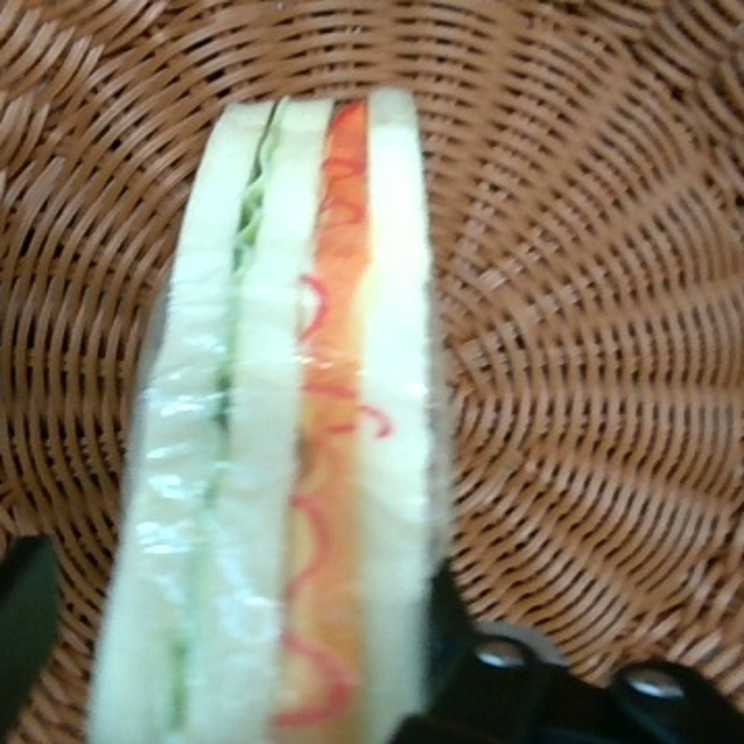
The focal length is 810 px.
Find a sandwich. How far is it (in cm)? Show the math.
Position in the image: (289, 485)
Opposite edges: (131, 432), (445, 460)
Apparent span = √((445 - 131)² + (460 - 432)²) = 315 px
Real span ≈ 5.9 cm
Distance = focal length × real span / apparent span = 810 × 5.9 / 315 = 15.2 cm
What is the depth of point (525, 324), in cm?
21.8
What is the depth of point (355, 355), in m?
0.153
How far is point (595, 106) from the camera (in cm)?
21.1
